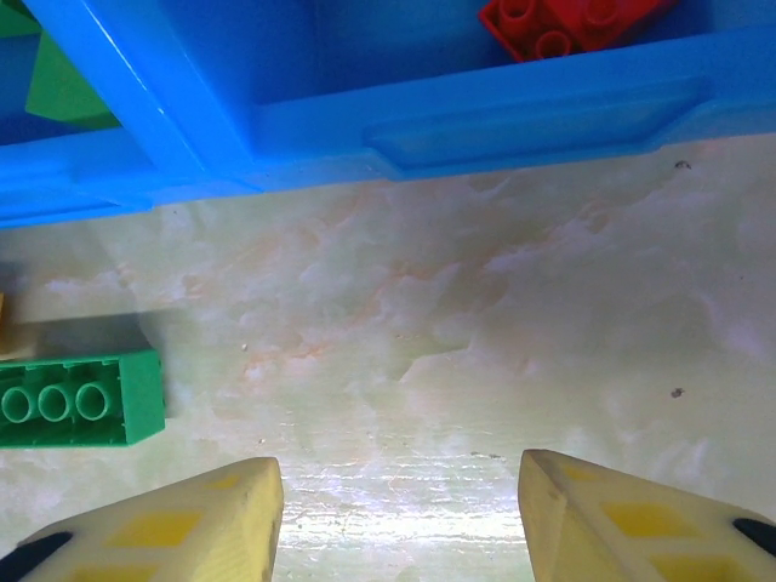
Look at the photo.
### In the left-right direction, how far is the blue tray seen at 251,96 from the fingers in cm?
left by 3.6

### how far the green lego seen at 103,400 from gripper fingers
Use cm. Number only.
13.0

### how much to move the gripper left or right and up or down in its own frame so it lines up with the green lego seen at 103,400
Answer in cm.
left by 10.6 and down by 3.5

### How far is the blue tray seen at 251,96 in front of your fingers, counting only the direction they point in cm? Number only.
5.4

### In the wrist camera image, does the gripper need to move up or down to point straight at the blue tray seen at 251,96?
up

